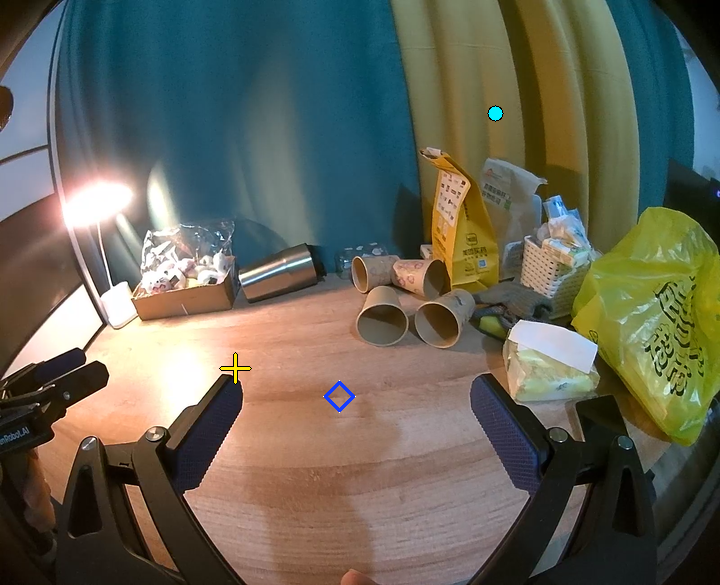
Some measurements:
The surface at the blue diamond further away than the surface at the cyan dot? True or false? false
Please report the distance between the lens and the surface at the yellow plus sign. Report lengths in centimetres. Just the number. 38.4
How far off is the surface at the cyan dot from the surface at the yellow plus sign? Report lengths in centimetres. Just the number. 68.1
